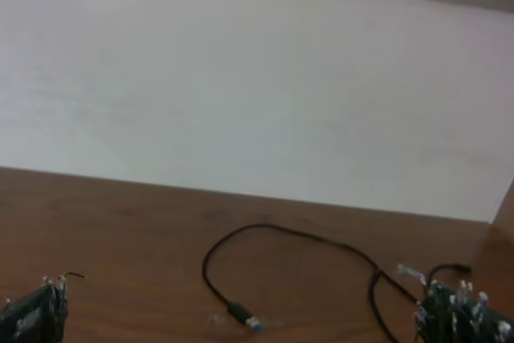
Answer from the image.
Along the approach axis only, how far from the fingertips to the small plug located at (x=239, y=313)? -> approximately 23.0 cm
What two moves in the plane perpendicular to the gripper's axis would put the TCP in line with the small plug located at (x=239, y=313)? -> 0.4 cm right, then 21.4 cm down
